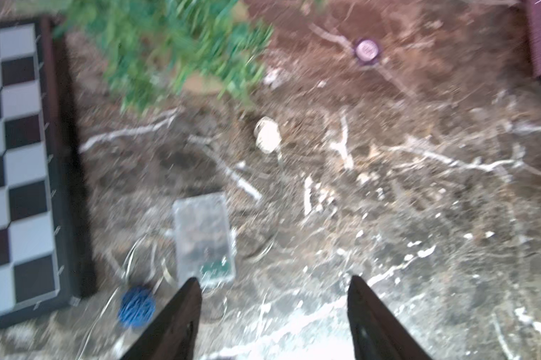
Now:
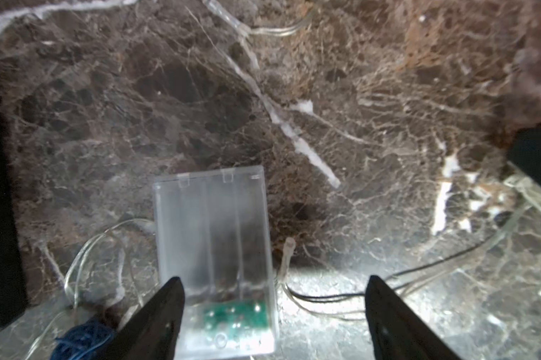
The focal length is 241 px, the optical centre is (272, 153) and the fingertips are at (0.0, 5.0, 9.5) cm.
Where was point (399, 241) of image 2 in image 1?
[291, 221]
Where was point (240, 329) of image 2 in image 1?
[217, 270]
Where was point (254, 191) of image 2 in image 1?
[221, 205]
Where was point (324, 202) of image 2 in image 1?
[255, 206]
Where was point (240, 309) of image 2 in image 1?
[215, 263]
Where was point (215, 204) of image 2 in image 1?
[202, 214]
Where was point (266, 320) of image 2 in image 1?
[230, 265]
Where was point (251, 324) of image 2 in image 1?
[222, 268]
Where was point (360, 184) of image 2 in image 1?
[270, 195]
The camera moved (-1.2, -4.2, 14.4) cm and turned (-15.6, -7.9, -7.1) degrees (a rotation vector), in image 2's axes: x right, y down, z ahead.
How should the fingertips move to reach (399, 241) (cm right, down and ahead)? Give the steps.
In image 1: (291, 221)
Lens distortion: small
Corrected for the turn = (291, 221) rotated by (15.6, 7.9, 7.1) degrees = (319, 158)
Parallax in y = 158 - 241 = -83 px
Pixels from centre = 158 - 153 = 5 px
Depth = (focal length · move down - pixels from centre · move ahead) / parallax = (241 · (-4.2) - 5 · 14.4) / (-83) = (-1012.2 - 72) / (-83) = -1084.2 / (-83) = 13.1 cm
Right of the camera ≈ 6.9 cm
Down from the camera ≈ 4.5 cm
From the fingertips = (right, down, depth) - fingertips = (6.9, 4.5, 13.1) - (0.0, 5.0, 9.5) = (6.9, -0.5, 3.6) cm
Would the fingertips close on that exact spot? no
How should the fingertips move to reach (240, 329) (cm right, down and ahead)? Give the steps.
In image 1: (217, 270)
Lens distortion: small
Corrected for the turn = (217, 270) rotated by (15.6, 7.9, 7.1) degrees = (246, 190)
Parallax in y = 190 - 329 = -139 px
Pixels from centre = 190 - 153 = 37 px
Depth = (focal length · move down - pixels from centre · move ahead) / parallax = (241 · (-4.2) - 37 · 14.4) / (-139) = (-1012.2 - 532.8) / (-139) = -1545 / (-139) = 11.1 cm
Right of the camera ≈ -1.5 cm
Down from the camera ≈ 7.6 cm
From the fingertips = (right, down, depth) - fingertips = (-1.5, 7.6, 11.1) - (0.0, 5.0, 9.5) = (-1.5, 2.6, 1.6) cm
Would the fingertips close on that exact spot? no
